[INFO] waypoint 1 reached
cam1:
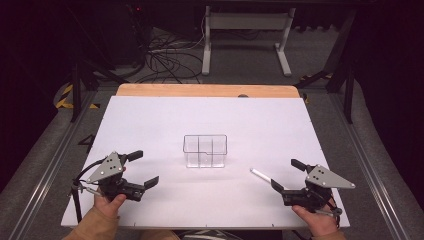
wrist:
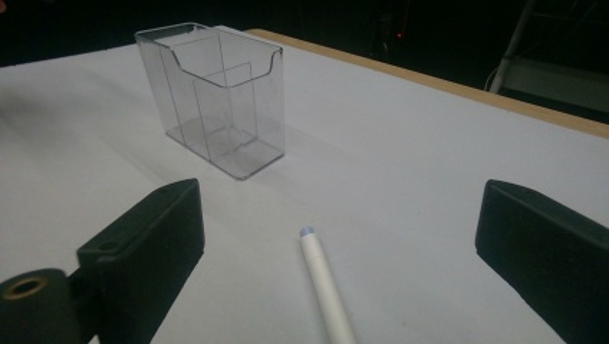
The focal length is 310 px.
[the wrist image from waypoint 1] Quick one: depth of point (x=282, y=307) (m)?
Along the camera's viewing axis, point (x=282, y=307) is 0.179 m out.

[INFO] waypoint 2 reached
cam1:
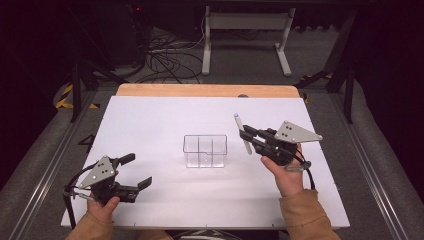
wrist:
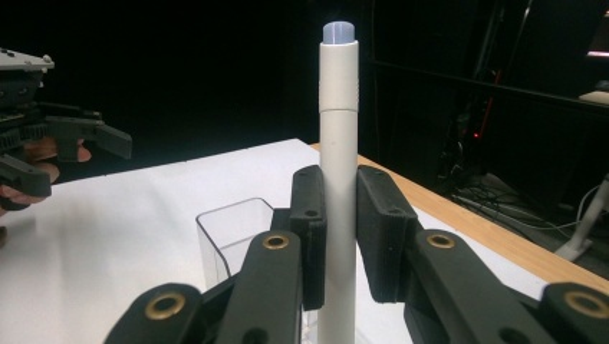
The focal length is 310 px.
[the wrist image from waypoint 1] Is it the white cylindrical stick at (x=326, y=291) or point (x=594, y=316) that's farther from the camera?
Between the white cylindrical stick at (x=326, y=291) and point (x=594, y=316), the one lying at greater depth is the white cylindrical stick at (x=326, y=291).

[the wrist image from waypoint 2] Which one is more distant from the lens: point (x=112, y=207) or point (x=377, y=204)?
In terms of distance to the camera, between point (x=112, y=207) and point (x=377, y=204) the larger belongs to point (x=112, y=207).

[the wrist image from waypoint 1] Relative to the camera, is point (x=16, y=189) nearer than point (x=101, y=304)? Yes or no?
no

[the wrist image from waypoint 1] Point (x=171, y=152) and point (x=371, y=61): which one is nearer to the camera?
Weighing point (x=171, y=152) against point (x=371, y=61) for camera distance, the nearer is point (x=171, y=152).

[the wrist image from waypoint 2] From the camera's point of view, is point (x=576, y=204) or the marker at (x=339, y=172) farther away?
Between the marker at (x=339, y=172) and point (x=576, y=204), the greater distance from the camera belongs to point (x=576, y=204).

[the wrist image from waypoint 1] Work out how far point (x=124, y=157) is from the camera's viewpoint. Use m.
The depth of point (x=124, y=157) is 0.296 m.

